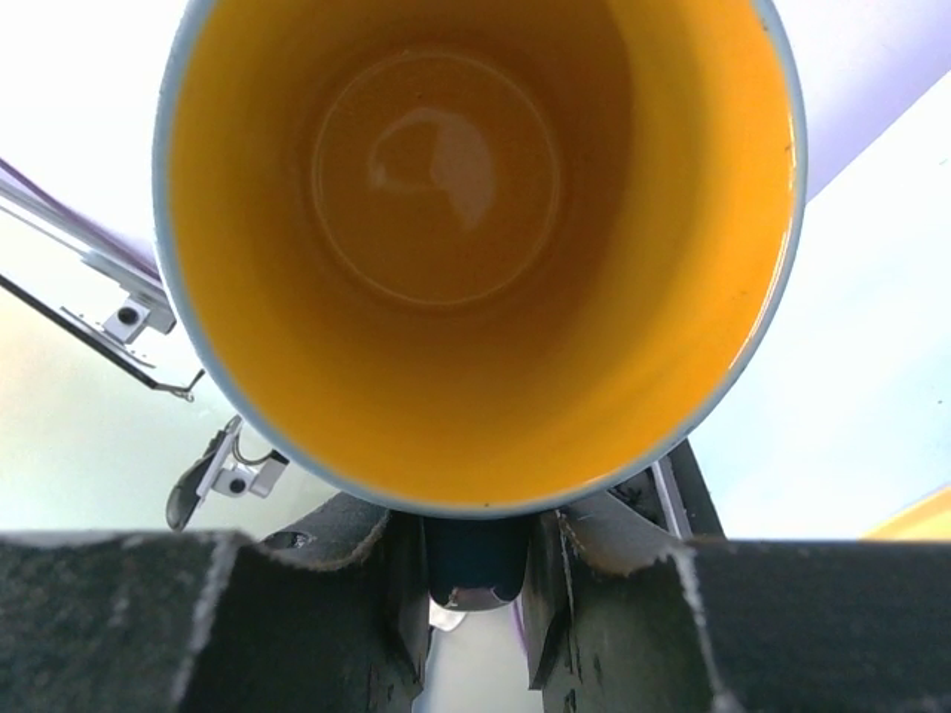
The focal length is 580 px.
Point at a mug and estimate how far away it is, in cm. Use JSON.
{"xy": [477, 241], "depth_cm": 15.0}
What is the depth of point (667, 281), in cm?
10.2
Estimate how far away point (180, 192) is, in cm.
7.5
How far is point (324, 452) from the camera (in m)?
0.079
